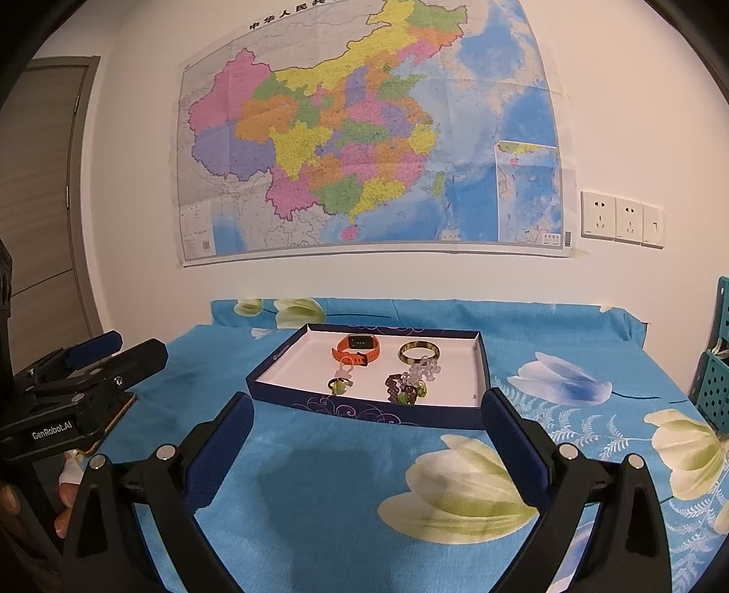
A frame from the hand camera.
Query: From the blue flowered cloth at (346, 484), how far is the spot at pixel (463, 341) in centimeters?
Result: 28.9
Query: I'd like to know the distance between the spot at pixel (423, 513) and the spot at pixel (435, 262). [centimeters]
Result: 41.9
Query: Looking at this photo, what's the depth of the spot at pixel (288, 215) in centimeters?
Result: 55.4
Query: Answer this for the image: the blue flowered cloth at (346, 484) closer to the camera than the spot at pixel (463, 341)? Answer yes or no.
Result: yes
Query: what's the real distance the spot at pixel (544, 316) to the spot at pixel (468, 486)
[centimeters]
Result: 38.5
Query: Camera distance of the spot at pixel (544, 316) in centimeters?
Result: 45.1
